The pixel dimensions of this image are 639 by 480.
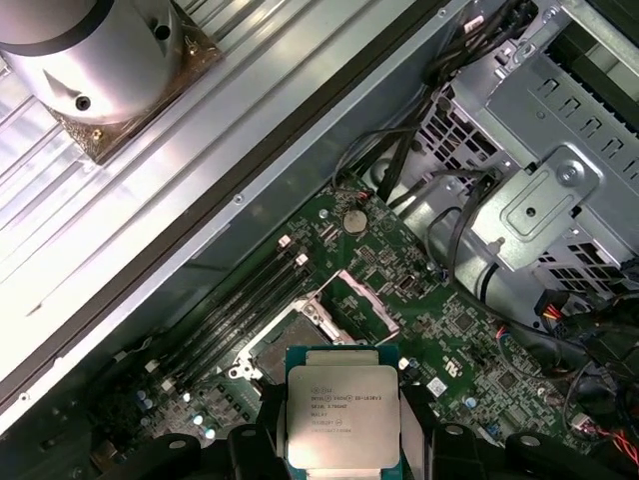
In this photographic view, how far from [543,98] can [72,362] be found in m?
0.314

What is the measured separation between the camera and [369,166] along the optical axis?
1.168ft

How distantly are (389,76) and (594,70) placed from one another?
159mm

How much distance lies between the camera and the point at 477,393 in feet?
1.053

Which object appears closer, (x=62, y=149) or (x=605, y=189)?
(x=605, y=189)

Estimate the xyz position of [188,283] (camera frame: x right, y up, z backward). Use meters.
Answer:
(-0.092, -0.027, -0.276)

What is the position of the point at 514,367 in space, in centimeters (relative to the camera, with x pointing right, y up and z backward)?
(15.6, -9.7, -31.2)

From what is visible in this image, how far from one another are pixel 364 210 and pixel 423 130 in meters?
0.082

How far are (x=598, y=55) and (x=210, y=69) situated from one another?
0.314m

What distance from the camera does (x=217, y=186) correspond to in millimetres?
190

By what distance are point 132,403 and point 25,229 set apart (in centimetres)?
19.3

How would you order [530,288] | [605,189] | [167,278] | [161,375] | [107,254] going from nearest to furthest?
[167,278]
[605,189]
[161,375]
[530,288]
[107,254]

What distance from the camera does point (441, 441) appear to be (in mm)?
103

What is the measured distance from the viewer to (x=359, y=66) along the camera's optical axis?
0.636 feet

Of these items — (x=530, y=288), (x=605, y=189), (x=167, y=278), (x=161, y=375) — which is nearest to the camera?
(x=167, y=278)

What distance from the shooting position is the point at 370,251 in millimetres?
334

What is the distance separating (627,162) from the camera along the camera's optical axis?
0.252 m

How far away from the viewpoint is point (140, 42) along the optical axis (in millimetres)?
315

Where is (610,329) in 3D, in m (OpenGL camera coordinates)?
(0.182, -0.053, -0.244)

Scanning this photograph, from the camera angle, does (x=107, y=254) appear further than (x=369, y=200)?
Yes

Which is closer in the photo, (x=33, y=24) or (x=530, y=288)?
(x=33, y=24)

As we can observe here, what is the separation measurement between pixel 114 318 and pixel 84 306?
0.015m

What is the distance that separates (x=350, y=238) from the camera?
1.101 ft
